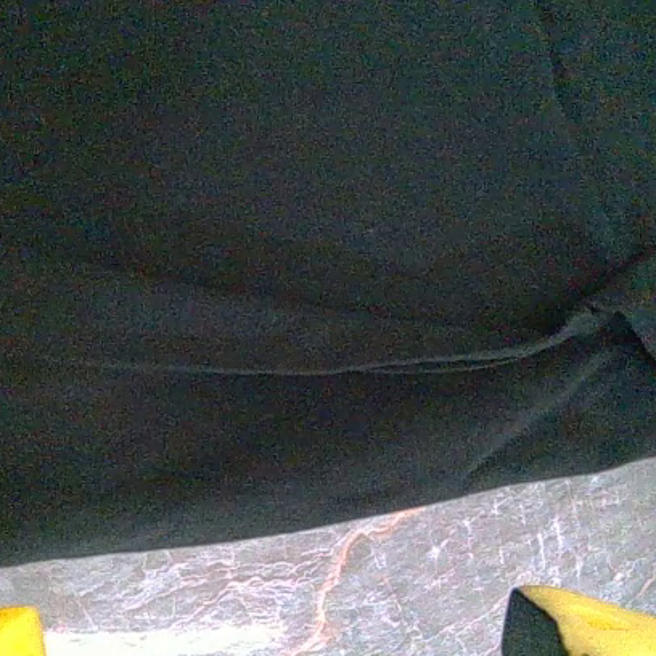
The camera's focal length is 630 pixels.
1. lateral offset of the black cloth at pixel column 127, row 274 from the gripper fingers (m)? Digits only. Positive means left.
0.046
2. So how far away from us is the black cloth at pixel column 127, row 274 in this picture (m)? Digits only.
0.199
